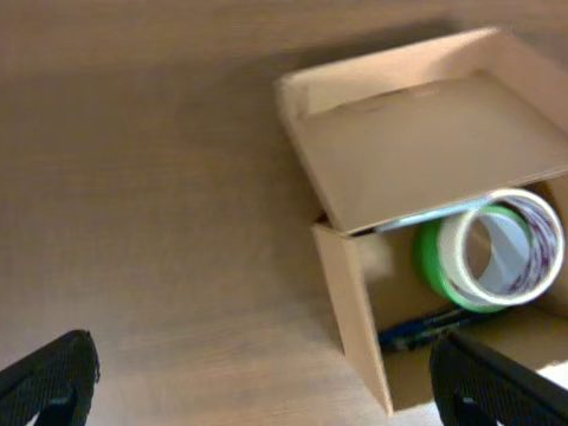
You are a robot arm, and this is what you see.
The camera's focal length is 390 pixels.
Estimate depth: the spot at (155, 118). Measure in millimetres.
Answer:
340 millimetres
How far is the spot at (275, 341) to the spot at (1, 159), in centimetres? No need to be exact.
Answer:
29 centimetres
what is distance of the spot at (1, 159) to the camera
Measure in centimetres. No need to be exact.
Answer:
33 centimetres
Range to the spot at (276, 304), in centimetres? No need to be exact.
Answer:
36 centimetres
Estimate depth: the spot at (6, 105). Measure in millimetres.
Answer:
325 millimetres
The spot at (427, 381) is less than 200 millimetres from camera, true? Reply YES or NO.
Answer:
NO
